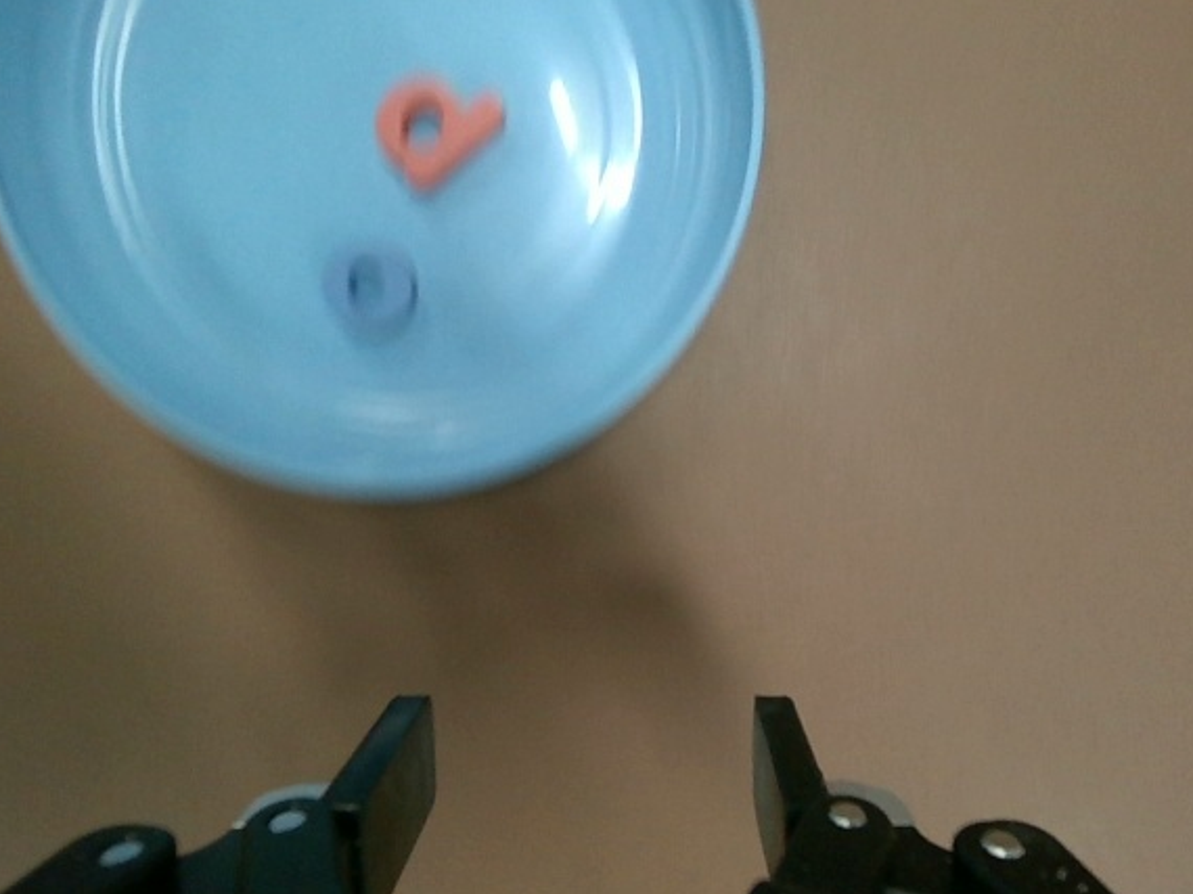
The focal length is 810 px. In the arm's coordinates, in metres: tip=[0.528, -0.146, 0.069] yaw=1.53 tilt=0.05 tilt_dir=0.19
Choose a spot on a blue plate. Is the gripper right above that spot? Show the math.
Blue plate: pixel (350, 331)
Spot straight below the gripper: (605, 596)
Gap right in the image ≈ -0.069 m
Gap up in the image ≈ 0.080 m
Image right, in the arm's axes = (cos(yaw), sin(yaw)) = (cos(1.53), sin(1.53)) = (0.041, 0.999)
Image up, in the arm's axes = (-sin(yaw), cos(yaw)) = (-0.999, 0.041)
Move = gap right × image right + gap up × image up = -0.069 × (0.041, 0.999) + 0.080 × (-0.999, 0.041) = (-0.083, -0.066) m
Goal = tip + move = (0.528, -0.146) + (-0.083, -0.066) = (0.445, -0.212) m
Distance to move = √((-0.083)² + (-0.066)²) = 0.106 m
Lined up (within 0.02 m)? 0.106 ≥ 0.02, so no
